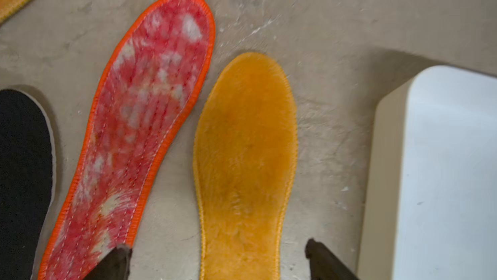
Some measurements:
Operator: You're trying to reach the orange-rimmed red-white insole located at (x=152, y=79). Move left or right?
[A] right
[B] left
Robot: B
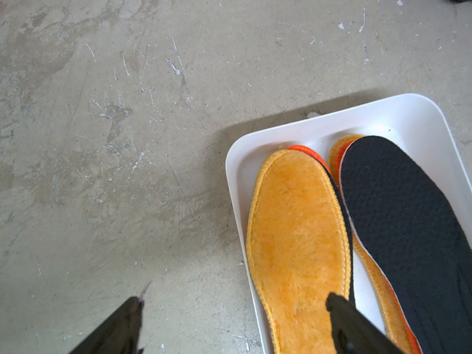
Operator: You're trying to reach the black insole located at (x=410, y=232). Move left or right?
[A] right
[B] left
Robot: A
